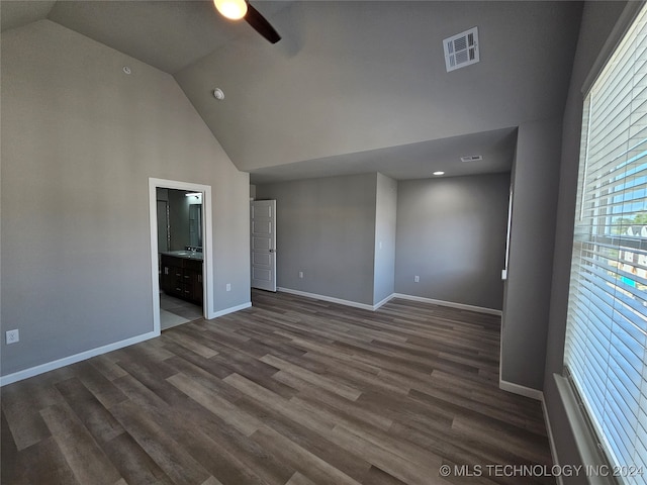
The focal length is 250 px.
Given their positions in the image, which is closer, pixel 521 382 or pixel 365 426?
pixel 365 426

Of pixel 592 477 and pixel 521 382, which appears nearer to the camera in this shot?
pixel 592 477

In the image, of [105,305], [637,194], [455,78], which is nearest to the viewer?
[637,194]

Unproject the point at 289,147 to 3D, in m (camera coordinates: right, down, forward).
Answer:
(-0.47, -1.33, 3.53)

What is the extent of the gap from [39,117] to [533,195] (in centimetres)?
464

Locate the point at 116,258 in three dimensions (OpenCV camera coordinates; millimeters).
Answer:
(-2473, 187, 3027)

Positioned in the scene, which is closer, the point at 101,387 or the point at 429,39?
the point at 429,39

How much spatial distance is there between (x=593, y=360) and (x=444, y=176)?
3960 mm

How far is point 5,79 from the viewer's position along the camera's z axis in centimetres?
225

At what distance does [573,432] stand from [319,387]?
1742 mm

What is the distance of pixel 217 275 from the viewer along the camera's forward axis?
4105mm

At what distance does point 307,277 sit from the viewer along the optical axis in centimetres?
530

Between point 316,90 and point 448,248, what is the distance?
3.58 meters

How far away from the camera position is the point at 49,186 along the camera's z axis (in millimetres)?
2525

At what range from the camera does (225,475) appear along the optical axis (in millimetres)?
1527

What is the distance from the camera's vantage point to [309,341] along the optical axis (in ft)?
10.8

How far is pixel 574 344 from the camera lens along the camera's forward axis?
148cm

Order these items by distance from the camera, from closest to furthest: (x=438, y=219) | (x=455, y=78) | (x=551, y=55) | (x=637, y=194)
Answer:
(x=637, y=194) → (x=551, y=55) → (x=455, y=78) → (x=438, y=219)

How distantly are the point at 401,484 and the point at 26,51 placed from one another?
4626mm

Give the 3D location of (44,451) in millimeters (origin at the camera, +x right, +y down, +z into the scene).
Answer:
(-1852, 1388, 1684)

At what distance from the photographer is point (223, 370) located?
2.63m

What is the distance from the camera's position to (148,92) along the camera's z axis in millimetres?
3195

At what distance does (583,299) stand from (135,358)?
3.95 meters
